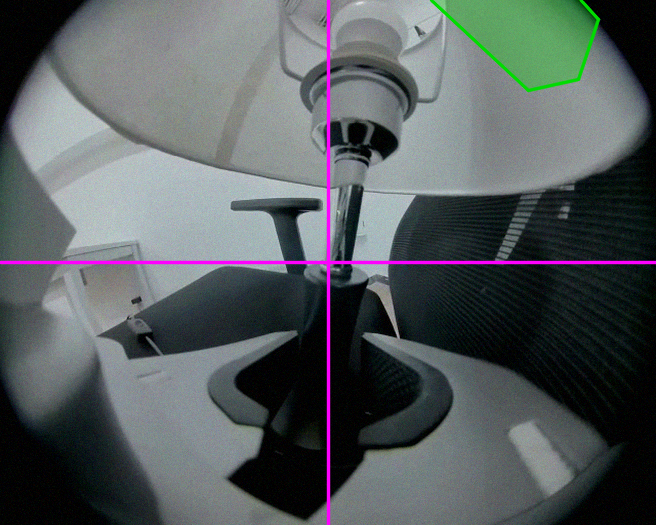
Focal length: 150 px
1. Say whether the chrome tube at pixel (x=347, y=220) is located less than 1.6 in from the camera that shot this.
no
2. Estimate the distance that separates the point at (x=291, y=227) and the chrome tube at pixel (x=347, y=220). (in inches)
11.7
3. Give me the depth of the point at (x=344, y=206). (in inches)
3.1
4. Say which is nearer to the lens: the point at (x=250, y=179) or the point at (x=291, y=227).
point at (x=291, y=227)
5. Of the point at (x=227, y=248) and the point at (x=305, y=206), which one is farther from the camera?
point at (x=227, y=248)
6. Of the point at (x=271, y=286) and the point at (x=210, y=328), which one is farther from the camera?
point at (x=271, y=286)
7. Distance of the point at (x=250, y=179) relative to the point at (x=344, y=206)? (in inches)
41.8
